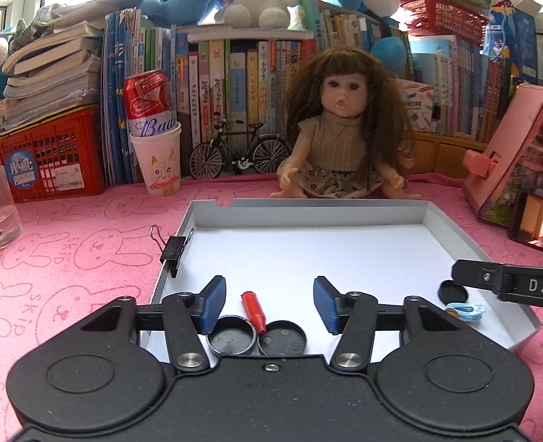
Operator: Can you tell how far the shallow white tray at (310, 209) is from the camera? Give it in cm.
Robot: About 30.8 centimetres
Operator: In three-dimensional space, how far apart are the red crate at (45, 162) and the point at (354, 174)? Give it in cm.
Robot: About 53.3 centimetres
Operator: From this vantage point, how far off is the point at (403, 222)? Give it in cm.
Robot: About 32.4 centimetres
Operator: Locate the black binder clip with one point.
Robot: (174, 247)
Operator: I want to know how far the point at (156, 253) is from the camera. Give it in cm.
Robot: About 26.7 centimetres
Operator: Distance of the toy bicycle from the lens? Give it in cm.
Robot: About 44.9 centimetres
